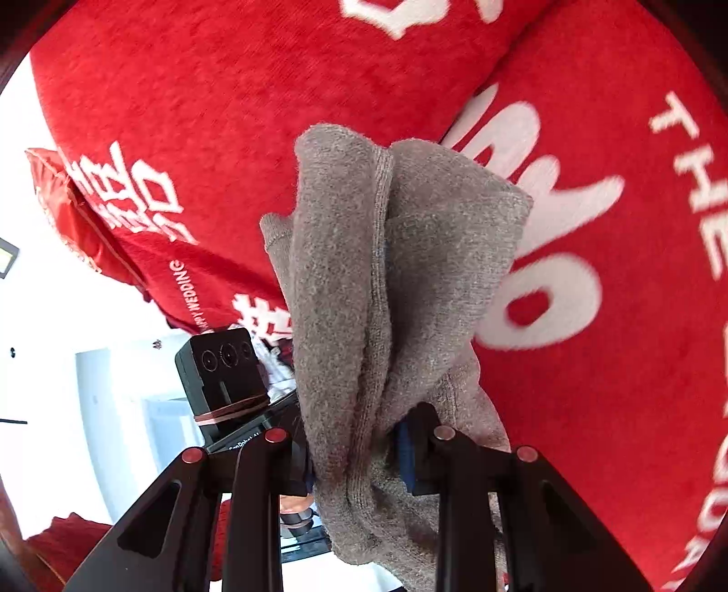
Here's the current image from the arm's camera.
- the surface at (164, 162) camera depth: 26.3 centimeters
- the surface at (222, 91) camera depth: 18.3 centimeters
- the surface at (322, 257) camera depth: 6.6 centimeters
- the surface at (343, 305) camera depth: 7.0 centimeters
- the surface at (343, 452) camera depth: 7.9 centimeters
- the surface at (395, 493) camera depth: 9.5 centimeters
